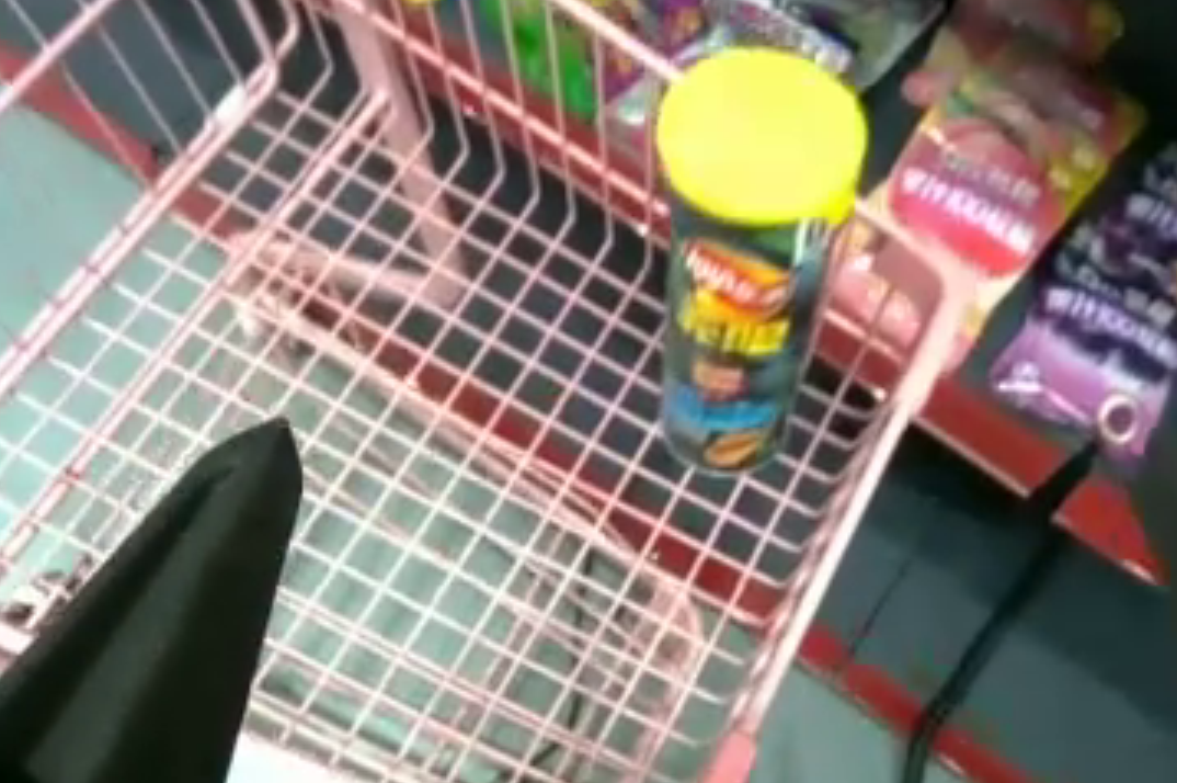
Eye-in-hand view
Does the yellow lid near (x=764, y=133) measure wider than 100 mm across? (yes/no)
No.
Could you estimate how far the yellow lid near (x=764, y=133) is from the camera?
Approximately 35.7 cm.
